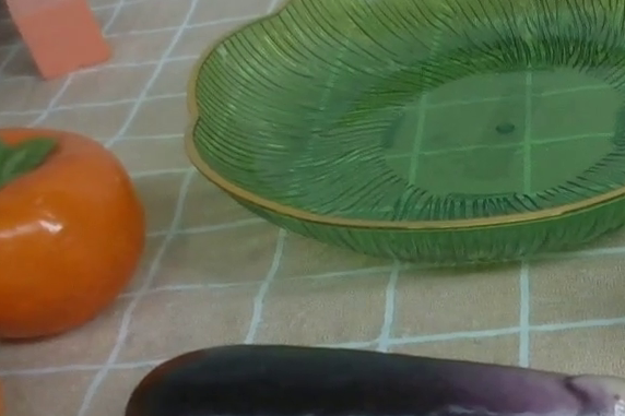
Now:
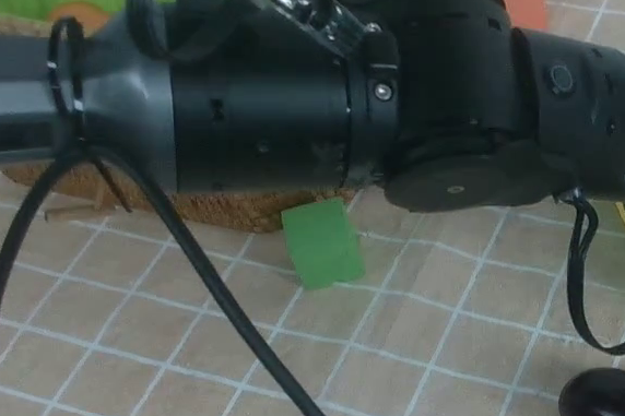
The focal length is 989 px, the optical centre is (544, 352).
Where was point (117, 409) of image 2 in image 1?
out of view
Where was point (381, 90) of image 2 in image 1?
moved
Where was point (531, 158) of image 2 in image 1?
moved
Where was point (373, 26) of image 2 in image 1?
moved
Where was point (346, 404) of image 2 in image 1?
out of view
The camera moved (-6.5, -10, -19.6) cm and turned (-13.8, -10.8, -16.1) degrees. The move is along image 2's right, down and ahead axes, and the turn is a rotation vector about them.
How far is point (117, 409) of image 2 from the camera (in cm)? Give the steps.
In image 1: out of view, so can't triangulate
Estimated depth ≈ 53.7 cm
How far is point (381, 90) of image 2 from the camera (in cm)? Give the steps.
In image 1: it moved, so can't triangulate
Estimated depth ≈ 32.2 cm
